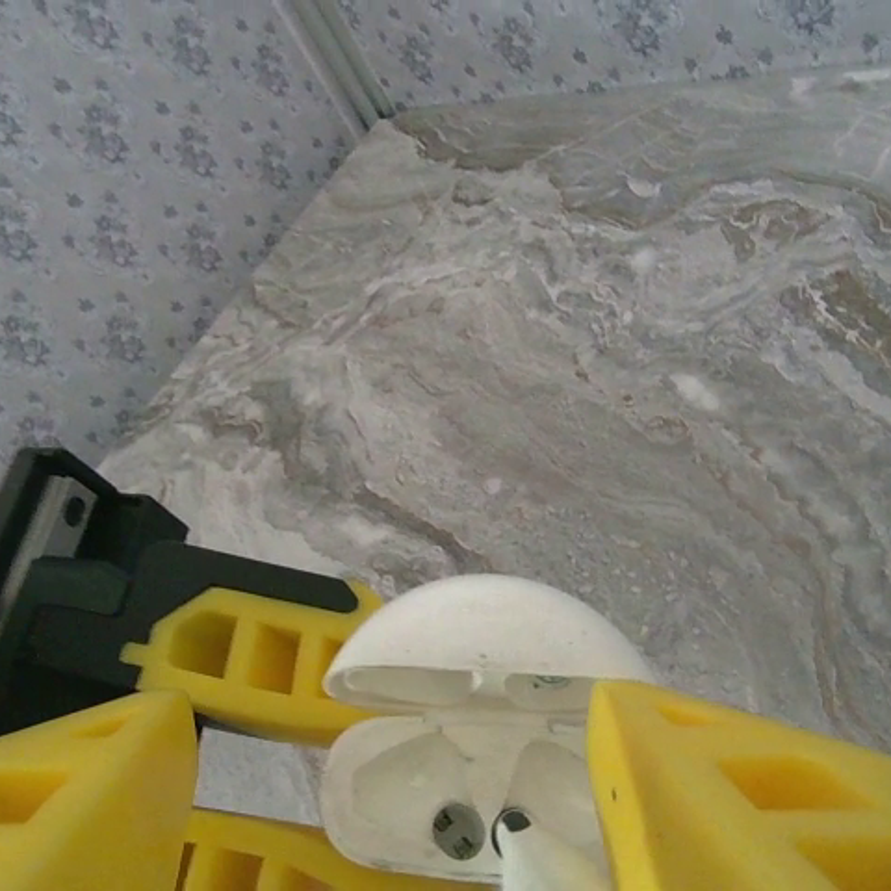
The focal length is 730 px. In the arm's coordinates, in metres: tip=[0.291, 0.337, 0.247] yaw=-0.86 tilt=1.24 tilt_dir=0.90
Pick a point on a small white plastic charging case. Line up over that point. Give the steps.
Small white plastic charging case: at (418, 780)
Spot straight below the gripper: (444, 758)
Error right in the picture: about -0.004 m
Error up in the picture: about -0.002 m
Picture right, in the arm's axes = (cos(yaw), sin(yaw)) = (cos(-0.86), sin(-0.86)) = (0.652, -0.758)
Picture up, in the arm's axes = (-sin(yaw), cos(yaw)) = (0.758, 0.652)
Move = error right * picture right + error up * picture up = -0.004 * (0.652, -0.758) + (-0.002) * (0.758, 0.652) = (-0.004, 0.002) m
Target = tip + move = (0.291, 0.337) + (-0.004, 0.002) = (0.287, 0.339) m
Length of the move = sqrt((-0.004)^2 + 0.002^2) = 0.004 m
Already lined up (within 0.02 m)? 0.004 < 0.02, so yes
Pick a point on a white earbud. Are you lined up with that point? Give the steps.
White earbud: at (535, 854)
Spot straight below the gripper: (444, 758)
Error right in the picture: about 0.011 m
Error up in the picture: about -0.013 m
Picture right, in the arm's axes = (cos(yaw), sin(yaw)) = (cos(-0.86), sin(-0.86)) = (0.652, -0.758)
Picture up, in the arm's axes = (-sin(yaw), cos(yaw)) = (0.758, 0.652)
Move = error right * picture right + error up * picture up = 0.011 * (0.652, -0.758) + (-0.013) * (0.758, 0.652) = (-0.003, -0.017) m
Target = tip + move = (0.291, 0.337) + (-0.003, -0.017) = (0.288, 0.320) m
Length of the move = sqrt((-0.003)^2 + (-0.017)^2) = 0.017 m
Lined up (within 0.02 m)? 0.017 < 0.02, so yes
